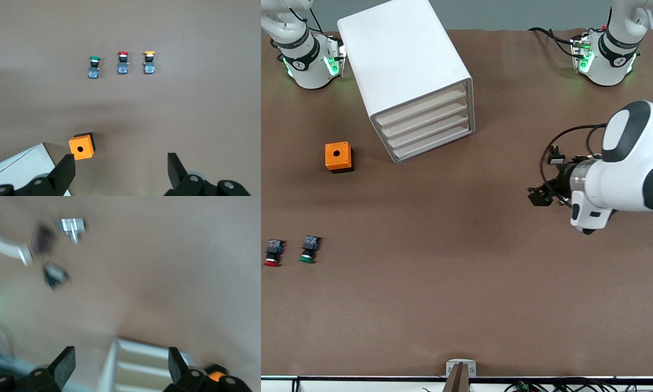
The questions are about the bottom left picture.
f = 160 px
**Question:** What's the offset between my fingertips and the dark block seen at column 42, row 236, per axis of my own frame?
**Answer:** 173 mm to the left, then 169 mm up, then 174 mm forward

